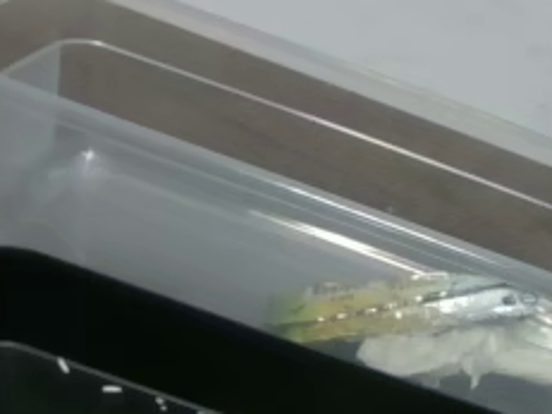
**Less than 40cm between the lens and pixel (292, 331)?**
Yes.

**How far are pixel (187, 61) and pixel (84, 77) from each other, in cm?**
Roughly 5.2cm in a straight line.

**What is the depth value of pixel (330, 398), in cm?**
29.6cm, roughly.

